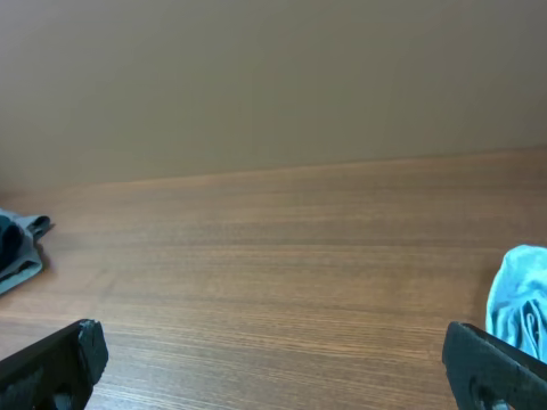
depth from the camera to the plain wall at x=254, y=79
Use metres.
Approximately 0.581 m.
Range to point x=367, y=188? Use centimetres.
52.9 cm, roughly.
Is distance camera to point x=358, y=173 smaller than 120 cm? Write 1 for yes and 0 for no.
1
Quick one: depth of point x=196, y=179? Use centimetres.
The depth is 70.3 cm.
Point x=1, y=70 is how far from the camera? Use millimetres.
It's 706 mm away.
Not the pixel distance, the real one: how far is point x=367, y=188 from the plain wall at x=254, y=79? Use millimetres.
Roughly 245 mm.
